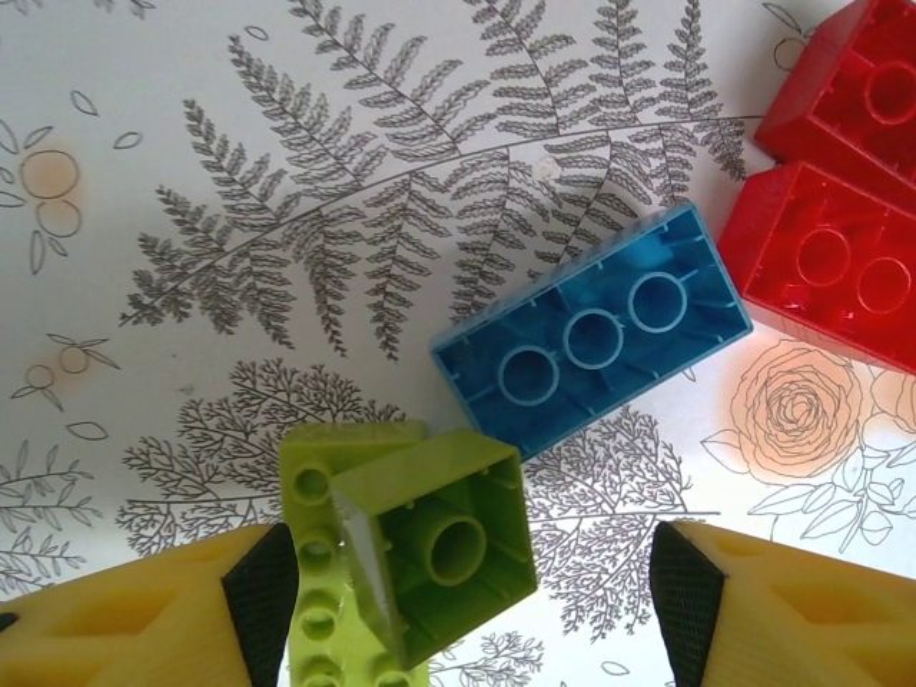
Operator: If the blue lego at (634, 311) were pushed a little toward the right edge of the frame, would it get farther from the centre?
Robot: Yes.
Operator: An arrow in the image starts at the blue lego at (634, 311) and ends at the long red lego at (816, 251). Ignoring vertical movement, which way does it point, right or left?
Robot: Right.
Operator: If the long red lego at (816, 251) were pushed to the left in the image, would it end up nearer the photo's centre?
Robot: Yes.
